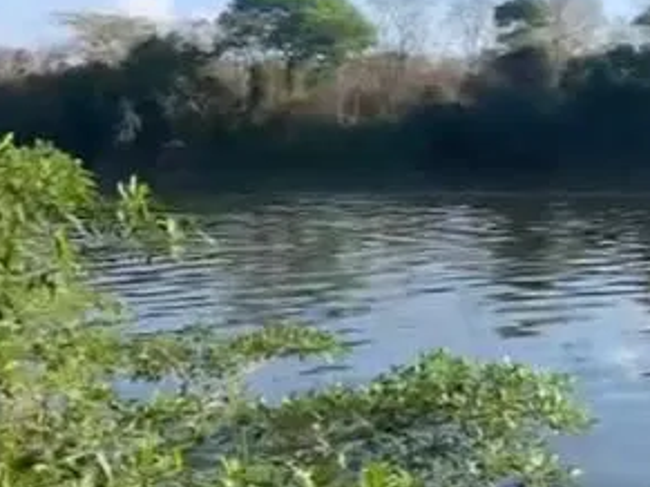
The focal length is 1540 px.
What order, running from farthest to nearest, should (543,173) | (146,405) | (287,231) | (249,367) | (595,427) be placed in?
(543,173), (287,231), (595,427), (249,367), (146,405)

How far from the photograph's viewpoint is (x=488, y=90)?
50314mm

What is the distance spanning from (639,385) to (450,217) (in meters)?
20.4

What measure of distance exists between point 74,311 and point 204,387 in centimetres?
244

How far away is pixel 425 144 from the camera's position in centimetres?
5111

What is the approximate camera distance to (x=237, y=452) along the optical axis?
611 centimetres

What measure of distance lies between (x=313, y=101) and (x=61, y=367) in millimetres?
46616

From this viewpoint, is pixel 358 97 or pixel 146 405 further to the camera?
pixel 358 97

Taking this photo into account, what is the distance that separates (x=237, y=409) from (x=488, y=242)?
75.6 feet

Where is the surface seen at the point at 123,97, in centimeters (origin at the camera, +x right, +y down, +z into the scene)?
(-639, -465, 4948)

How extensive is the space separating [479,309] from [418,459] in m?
14.3

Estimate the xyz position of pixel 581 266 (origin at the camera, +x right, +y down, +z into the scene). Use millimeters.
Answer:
(4211, 384, 25192)

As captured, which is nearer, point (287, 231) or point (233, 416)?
point (233, 416)

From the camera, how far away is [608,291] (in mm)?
22170

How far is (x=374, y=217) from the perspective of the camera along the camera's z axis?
117 feet

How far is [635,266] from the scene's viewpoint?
2488 cm

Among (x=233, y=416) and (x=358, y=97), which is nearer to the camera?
(x=233, y=416)

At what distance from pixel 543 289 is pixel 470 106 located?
28262 millimetres

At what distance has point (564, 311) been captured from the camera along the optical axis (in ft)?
67.0

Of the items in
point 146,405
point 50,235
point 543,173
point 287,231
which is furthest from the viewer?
point 543,173

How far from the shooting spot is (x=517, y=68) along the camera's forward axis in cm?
5049

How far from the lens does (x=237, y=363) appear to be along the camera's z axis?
8474 mm

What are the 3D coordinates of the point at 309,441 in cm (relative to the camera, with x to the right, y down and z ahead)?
(-7, 86, 673)
